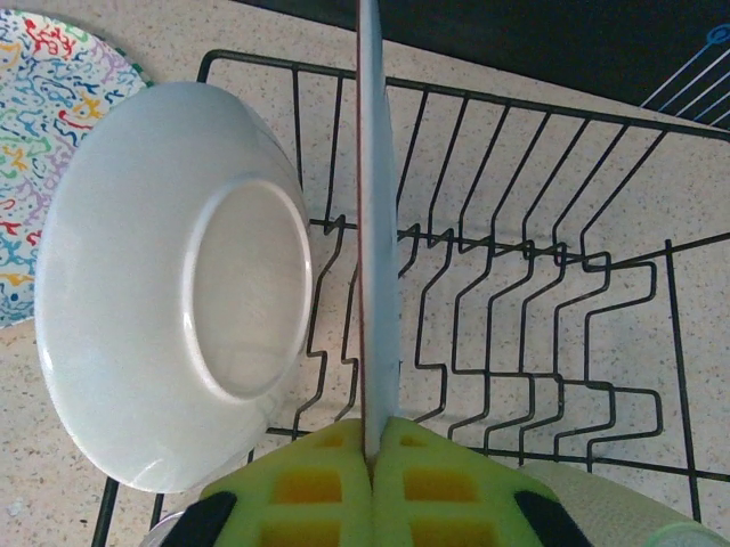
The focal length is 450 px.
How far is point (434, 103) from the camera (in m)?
0.393
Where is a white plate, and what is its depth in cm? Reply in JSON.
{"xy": [173, 291], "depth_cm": 17.2}
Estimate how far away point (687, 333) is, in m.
0.367
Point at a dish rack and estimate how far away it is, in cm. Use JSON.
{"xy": [566, 279], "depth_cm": 36.5}
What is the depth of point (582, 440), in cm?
33.2
